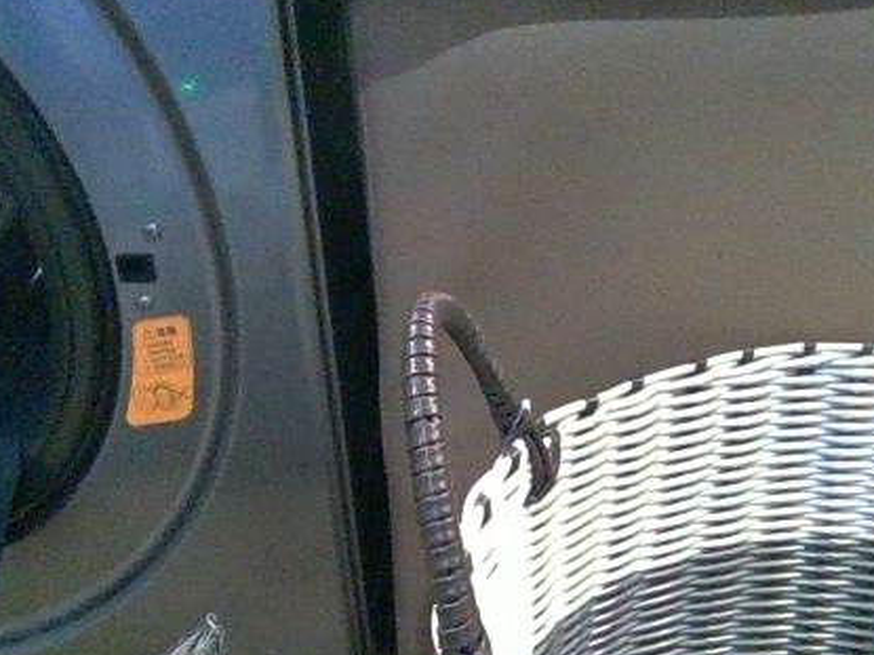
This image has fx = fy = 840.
Input: how much to nudge the hand left or right for the woven basket seen at (822, 552)
Reply in plain English.
Output: I'd say 180 mm to the right.
Input: Quick check: fingertips to the woven basket seen at (822, 552), along the approach axis, how far? Reply in plain English.
Output: Approx. 304 mm.
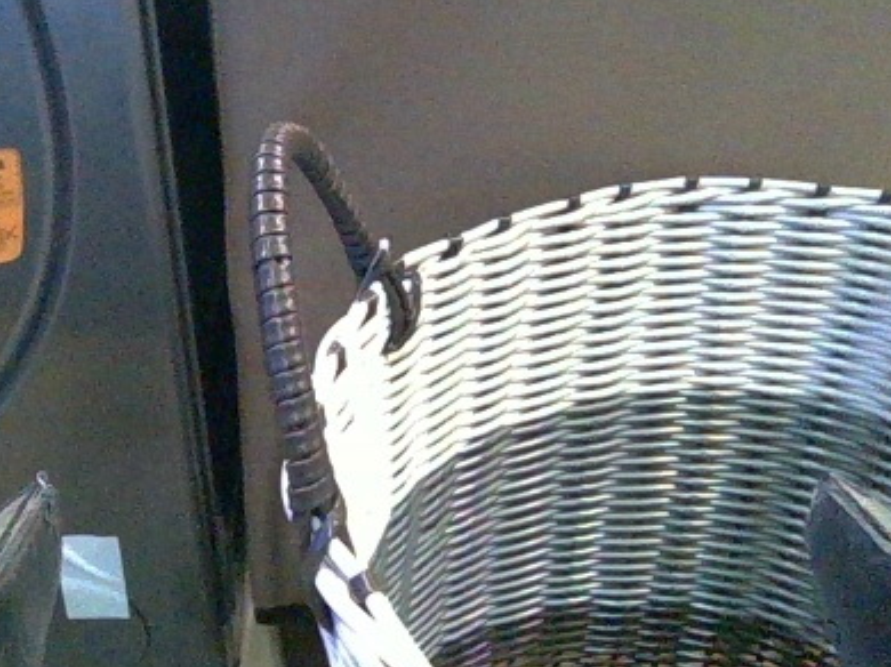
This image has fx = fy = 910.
Input: how much to nudge the hand left or right for the woven basket seen at (681, 334)
Reply in plain English.
Output: I'd say 161 mm to the right.
Input: Quick check: fingertips to the woven basket seen at (681, 334), along the approach axis, how far? Reply in plain English.
Output: Approx. 306 mm.
